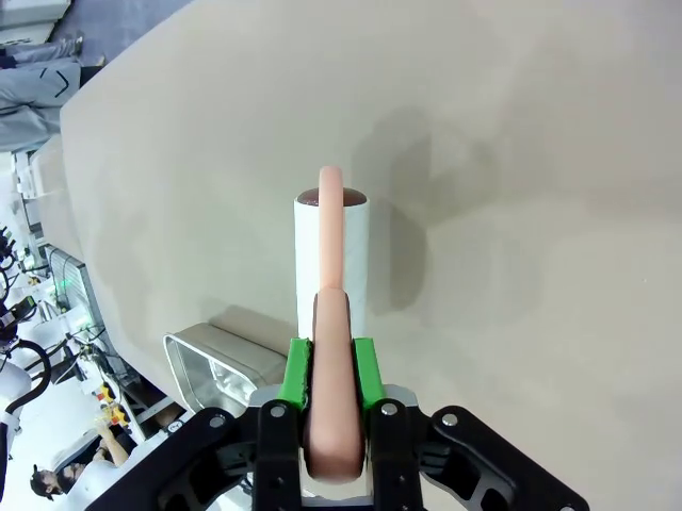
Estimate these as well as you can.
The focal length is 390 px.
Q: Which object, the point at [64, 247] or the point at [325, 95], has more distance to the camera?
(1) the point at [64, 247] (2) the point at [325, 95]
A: (1)
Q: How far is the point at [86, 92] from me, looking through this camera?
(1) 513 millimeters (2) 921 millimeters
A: (1)
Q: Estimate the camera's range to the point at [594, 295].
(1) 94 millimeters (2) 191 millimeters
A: (2)
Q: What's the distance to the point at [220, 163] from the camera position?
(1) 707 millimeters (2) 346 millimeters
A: (2)
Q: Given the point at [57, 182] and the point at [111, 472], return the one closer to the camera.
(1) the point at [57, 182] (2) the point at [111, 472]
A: (2)
